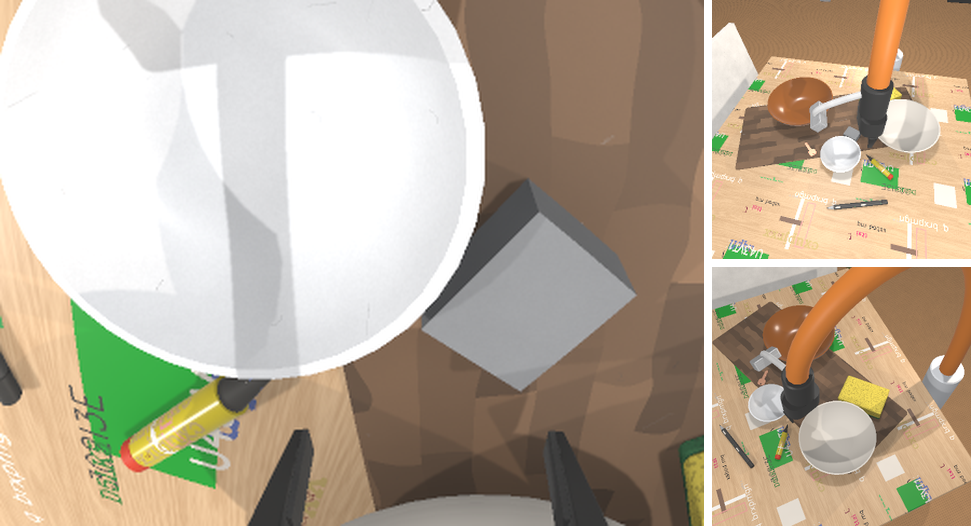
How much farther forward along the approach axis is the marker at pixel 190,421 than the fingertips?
1.4 cm.
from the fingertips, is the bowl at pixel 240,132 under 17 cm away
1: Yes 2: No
1
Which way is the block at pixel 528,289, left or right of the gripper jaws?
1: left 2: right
2
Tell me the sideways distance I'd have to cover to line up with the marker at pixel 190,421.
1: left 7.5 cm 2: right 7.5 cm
1
